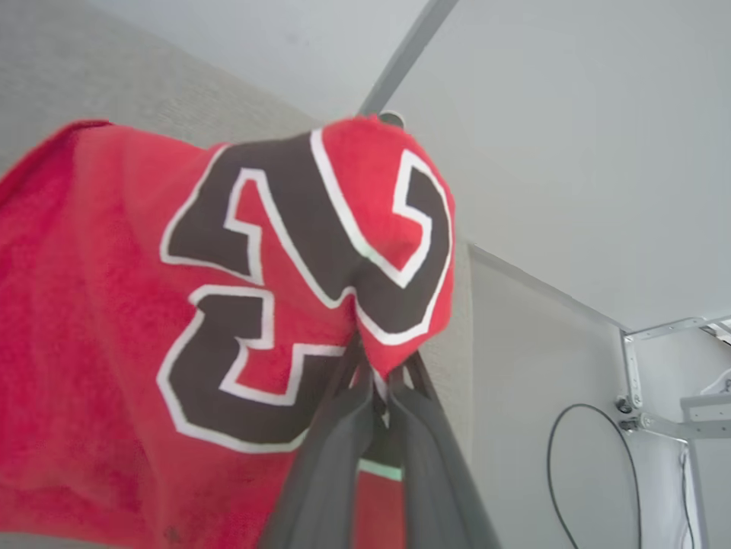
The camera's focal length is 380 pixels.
Input: At what distance from the camera does pixel <601, 43> appear? Use metres. Reply in plain English.
Output: Pixel <601, 43> is at a depth of 0.408 metres.
Input: how far away is pixel <646, 325> from the camera in this shot
Use metres. Reply in plain English.
Output: In this image, the depth of pixel <646, 325> is roughly 0.976 metres.
Input: Tell me the distance from the viewpoint to pixel <542, 428>. Use metres. Reply in plain English.
Output: Seen from the camera, pixel <542, 428> lies at a depth of 0.747 metres.
Input: what is distance of pixel <510, 354> to the camera
Use metres. Reply in plain English.
Output: Measured from the camera, pixel <510, 354> is 0.784 metres away.
Input: How much is the distance from pixel <397, 94> to pixel <601, 43>? Use metres. Reply in plain English.
Output: The estimated distance from pixel <601, 43> to pixel <397, 94> is 0.241 metres.
Input: Between pixel <397, 94> and pixel <553, 270>, which is further from where the shot was taken? Reply in plain English.
Output: Seen from the camera, of pixel <553, 270> and pixel <397, 94> the further one is pixel <553, 270>.
Input: Find the depth of pixel <13, 113>. Use metres. Reply in plain English.
Output: Looking through the camera, pixel <13, 113> is about 0.205 metres away.
Input: How far is pixel <646, 325> away from pixel <553, 270>? Use metres. Reply in plain English.
Output: distance from pixel <646, 325> to pixel <553, 270> is roughly 0.401 metres
